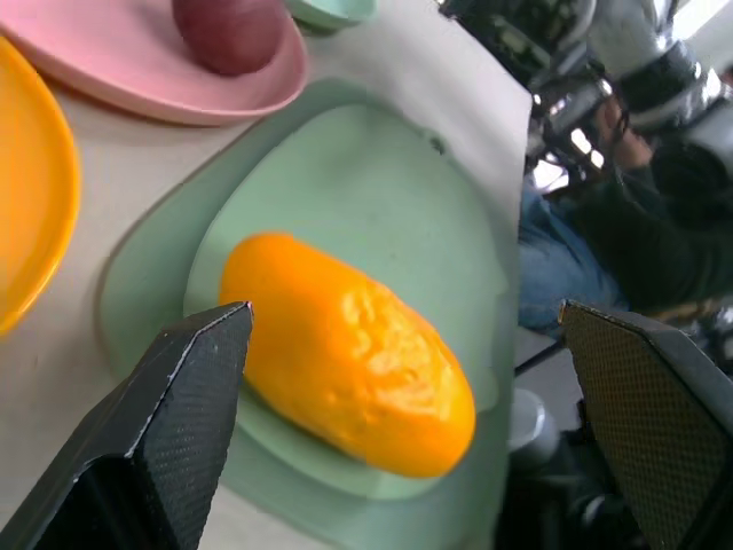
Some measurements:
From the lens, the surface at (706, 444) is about 6 cm away.
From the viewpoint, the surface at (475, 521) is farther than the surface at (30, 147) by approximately 5 cm.
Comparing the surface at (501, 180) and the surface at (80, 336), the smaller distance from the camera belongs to the surface at (80, 336).
